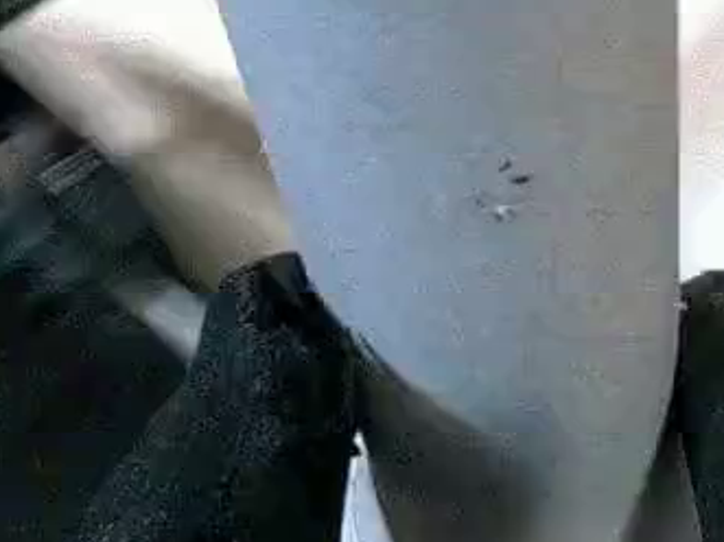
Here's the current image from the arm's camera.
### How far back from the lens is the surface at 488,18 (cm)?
Roughly 6.1 cm.

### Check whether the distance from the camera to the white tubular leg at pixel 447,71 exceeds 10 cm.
No.

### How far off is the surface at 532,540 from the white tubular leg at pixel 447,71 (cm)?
Roughly 5.5 cm.

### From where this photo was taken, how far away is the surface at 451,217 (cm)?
Roughly 7.1 cm.

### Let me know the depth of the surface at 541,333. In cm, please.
Roughly 7.7 cm.

